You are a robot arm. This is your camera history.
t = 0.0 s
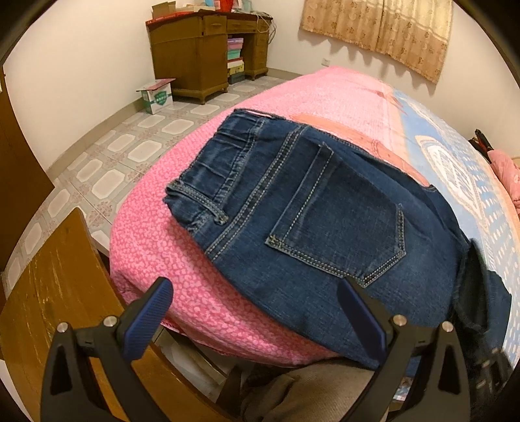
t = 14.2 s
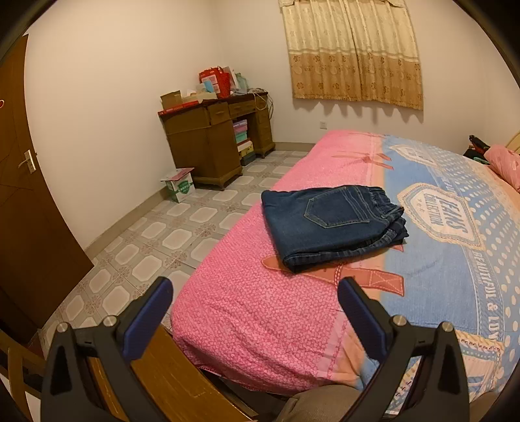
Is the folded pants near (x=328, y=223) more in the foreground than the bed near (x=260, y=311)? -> No
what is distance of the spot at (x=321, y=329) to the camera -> I'd estimate 9.4in.
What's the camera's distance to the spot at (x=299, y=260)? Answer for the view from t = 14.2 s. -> Estimated at 11.8in.
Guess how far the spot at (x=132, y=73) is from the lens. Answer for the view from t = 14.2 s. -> It's 42.1in away.
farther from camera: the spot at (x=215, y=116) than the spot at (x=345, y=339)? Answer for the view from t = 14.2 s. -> Yes
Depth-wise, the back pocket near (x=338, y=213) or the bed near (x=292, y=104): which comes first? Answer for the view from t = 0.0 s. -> It looks like the back pocket is nearer.
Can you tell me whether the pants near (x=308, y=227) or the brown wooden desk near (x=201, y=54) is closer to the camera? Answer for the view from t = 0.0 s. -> The pants is closer to the camera.
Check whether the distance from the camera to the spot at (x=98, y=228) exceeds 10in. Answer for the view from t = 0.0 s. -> Yes
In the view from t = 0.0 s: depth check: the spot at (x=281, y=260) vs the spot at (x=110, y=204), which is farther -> The spot at (x=110, y=204), by depth.
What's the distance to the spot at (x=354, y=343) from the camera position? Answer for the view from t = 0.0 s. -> Somewhere near 5.2in.
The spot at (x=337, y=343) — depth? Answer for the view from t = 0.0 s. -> 5.2in.
